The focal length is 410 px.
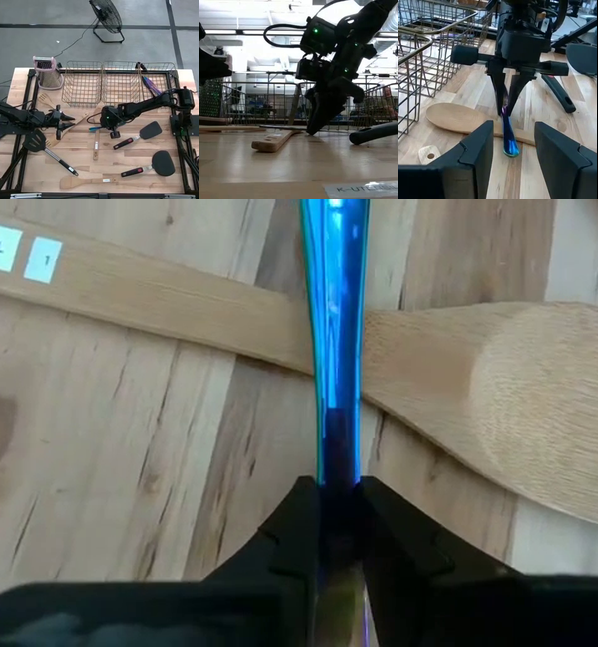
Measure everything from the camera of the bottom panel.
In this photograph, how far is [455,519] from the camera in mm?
107

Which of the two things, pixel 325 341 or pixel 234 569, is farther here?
pixel 325 341

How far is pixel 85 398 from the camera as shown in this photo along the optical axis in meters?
0.11

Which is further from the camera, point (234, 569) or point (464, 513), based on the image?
point (464, 513)

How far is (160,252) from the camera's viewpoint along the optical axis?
0.12 metres

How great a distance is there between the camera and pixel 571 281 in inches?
4.60

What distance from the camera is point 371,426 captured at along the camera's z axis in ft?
0.36

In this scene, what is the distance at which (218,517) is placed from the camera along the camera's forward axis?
10.6 centimetres

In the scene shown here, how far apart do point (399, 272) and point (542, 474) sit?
0.222ft

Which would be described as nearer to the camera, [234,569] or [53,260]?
[234,569]

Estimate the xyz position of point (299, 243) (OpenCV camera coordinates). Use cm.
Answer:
(0.0, -5.2, 11.7)

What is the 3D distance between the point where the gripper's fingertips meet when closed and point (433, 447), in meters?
0.03

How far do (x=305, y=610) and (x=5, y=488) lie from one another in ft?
0.29

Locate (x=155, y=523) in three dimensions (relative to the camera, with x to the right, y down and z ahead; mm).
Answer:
(-38, 26, 105)

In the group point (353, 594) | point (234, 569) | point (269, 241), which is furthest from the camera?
point (269, 241)

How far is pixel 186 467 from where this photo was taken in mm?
107

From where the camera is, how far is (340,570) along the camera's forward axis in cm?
9.6

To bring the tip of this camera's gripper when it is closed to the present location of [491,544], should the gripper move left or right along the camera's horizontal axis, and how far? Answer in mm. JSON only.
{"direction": "right", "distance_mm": 40}

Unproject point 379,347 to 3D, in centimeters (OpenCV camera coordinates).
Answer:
(2.1, -2.0, 10.6)

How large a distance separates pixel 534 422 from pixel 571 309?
3.4cm

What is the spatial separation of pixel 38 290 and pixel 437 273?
110mm

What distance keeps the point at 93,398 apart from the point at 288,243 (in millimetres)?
70

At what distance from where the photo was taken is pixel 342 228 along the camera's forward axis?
0.10 meters

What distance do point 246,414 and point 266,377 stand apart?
0.037 ft

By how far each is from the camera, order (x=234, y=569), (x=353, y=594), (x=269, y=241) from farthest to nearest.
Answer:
(x=269, y=241) → (x=353, y=594) → (x=234, y=569)

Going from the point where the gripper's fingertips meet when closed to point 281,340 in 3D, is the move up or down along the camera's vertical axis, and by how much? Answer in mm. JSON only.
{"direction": "up", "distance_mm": 40}

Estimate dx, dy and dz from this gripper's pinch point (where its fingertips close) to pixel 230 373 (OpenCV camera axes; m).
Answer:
(-0.030, -0.032, 0.002)
